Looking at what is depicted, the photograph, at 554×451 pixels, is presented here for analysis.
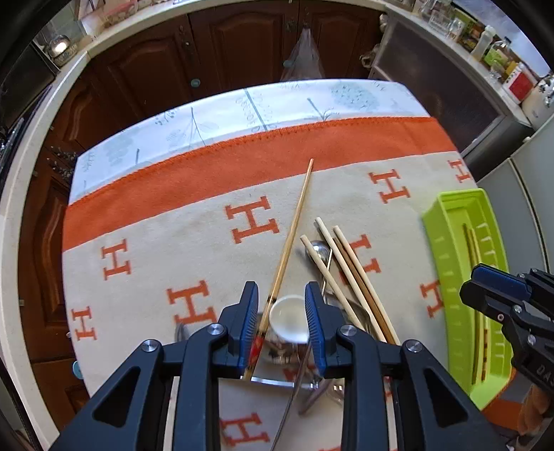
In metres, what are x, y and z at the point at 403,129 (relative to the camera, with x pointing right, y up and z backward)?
(0.202, 0.156, -0.285)

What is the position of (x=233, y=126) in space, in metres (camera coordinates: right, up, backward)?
(-0.059, 0.137, -0.277)

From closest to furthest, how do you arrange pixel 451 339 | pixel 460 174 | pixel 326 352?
pixel 326 352 → pixel 451 339 → pixel 460 174

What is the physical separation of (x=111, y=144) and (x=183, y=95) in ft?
1.833

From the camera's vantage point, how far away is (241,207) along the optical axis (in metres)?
0.233

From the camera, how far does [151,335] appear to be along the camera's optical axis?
0.606 ft

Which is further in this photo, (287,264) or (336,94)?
(336,94)

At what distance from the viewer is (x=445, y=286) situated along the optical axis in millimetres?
196

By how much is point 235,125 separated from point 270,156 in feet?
0.255

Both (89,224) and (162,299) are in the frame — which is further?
(89,224)

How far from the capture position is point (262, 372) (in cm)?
17.8

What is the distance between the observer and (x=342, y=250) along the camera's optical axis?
0.217m

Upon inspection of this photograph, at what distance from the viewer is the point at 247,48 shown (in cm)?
59.8

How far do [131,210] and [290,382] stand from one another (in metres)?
0.267

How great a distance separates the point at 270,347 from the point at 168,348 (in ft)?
0.412

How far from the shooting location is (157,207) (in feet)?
0.762

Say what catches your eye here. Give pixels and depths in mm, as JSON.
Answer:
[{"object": "tabletop", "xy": [144, 220], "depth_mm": 227}, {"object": "long bamboo chopstick", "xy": [296, 220], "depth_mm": 229}]

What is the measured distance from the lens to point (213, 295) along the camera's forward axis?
20.2cm
